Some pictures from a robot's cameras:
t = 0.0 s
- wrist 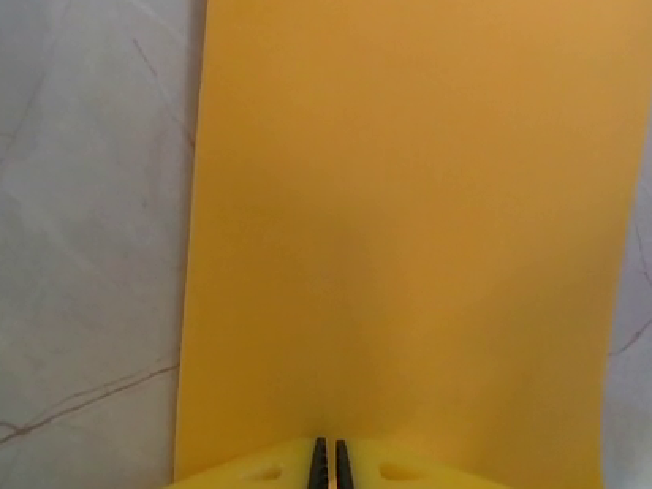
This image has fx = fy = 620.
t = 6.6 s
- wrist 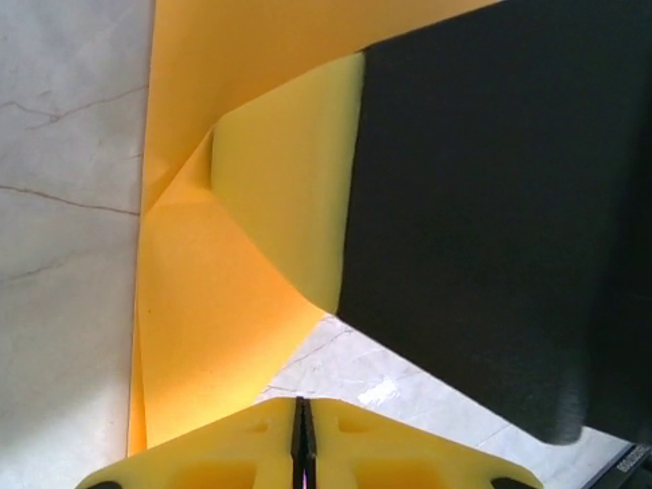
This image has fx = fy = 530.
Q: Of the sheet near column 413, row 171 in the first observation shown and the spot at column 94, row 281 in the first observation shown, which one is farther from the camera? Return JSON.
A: {"estimate": "sheet near column 413, row 171 in the first observation shown"}
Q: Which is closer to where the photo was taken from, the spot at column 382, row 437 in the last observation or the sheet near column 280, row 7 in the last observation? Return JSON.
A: {"estimate": "spot at column 382, row 437 in the last observation"}
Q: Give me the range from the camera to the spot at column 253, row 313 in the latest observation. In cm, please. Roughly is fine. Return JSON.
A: {"estimate_cm": 12}
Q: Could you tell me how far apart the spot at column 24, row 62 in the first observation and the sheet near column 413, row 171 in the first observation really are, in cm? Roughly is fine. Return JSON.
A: {"estimate_cm": 5}
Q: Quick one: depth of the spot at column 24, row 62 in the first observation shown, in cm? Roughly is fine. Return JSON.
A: {"estimate_cm": 6}
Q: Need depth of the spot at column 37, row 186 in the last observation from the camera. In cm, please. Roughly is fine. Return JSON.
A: {"estimate_cm": 8}
